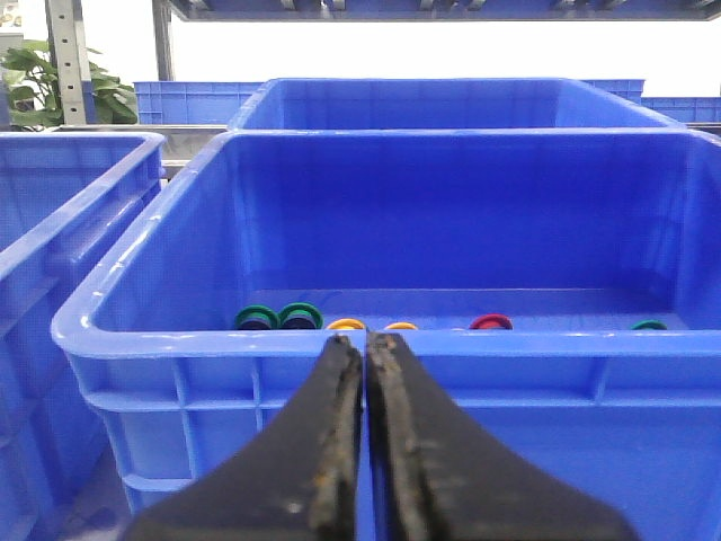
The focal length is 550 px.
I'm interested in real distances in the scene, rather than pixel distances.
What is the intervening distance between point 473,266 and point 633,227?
15.3 centimetres

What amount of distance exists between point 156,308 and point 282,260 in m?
0.243

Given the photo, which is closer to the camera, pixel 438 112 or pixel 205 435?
pixel 205 435

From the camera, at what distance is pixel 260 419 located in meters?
0.221

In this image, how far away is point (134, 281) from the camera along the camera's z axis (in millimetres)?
271

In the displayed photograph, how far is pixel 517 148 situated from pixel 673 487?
314 millimetres

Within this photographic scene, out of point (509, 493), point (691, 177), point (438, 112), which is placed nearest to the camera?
point (509, 493)

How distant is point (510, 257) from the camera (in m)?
0.540

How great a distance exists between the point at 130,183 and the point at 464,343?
0.293 meters

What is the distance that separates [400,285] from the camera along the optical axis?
1.809 ft

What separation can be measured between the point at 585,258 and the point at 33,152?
20.42 inches

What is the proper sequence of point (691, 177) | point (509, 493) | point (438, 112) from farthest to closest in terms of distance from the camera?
point (438, 112) → point (691, 177) → point (509, 493)

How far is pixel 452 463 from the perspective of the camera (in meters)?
0.068

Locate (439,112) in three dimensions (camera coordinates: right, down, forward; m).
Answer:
(0.114, -0.194, 0.806)

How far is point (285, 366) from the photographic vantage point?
209 mm

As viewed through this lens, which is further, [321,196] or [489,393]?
[321,196]

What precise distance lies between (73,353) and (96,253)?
149mm

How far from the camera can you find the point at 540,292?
551mm

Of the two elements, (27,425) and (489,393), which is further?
(27,425)

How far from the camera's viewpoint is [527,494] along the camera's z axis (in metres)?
0.061

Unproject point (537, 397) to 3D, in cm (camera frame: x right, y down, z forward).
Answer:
(7.1, 6.1, 22.3)

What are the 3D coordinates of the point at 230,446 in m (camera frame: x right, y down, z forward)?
(-0.054, 0.083, 0.230)

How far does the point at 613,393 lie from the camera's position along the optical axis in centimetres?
22.1
